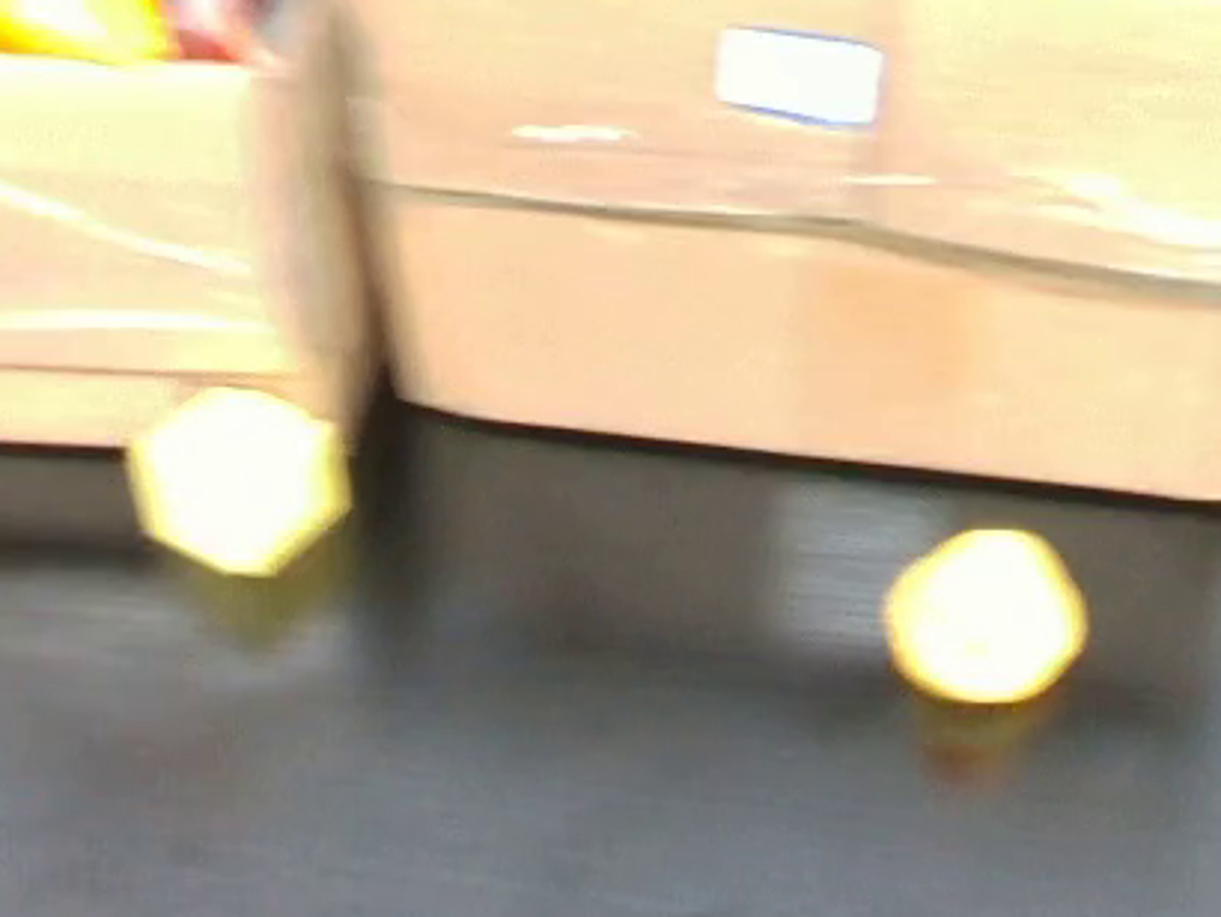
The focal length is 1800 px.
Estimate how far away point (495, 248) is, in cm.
53.1
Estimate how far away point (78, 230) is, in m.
0.522
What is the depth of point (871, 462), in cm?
57.5
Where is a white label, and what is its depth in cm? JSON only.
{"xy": [805, 78], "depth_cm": 47.4}
